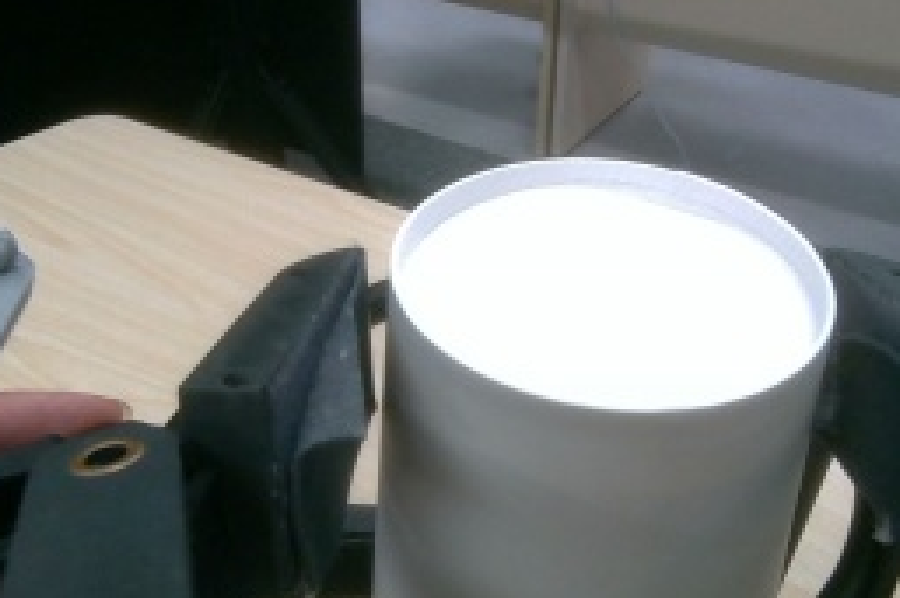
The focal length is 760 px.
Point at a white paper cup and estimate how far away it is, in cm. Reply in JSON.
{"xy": [611, 312], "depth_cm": 8.4}
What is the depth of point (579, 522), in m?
0.075
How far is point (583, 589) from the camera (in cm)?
7.7
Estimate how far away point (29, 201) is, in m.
0.383
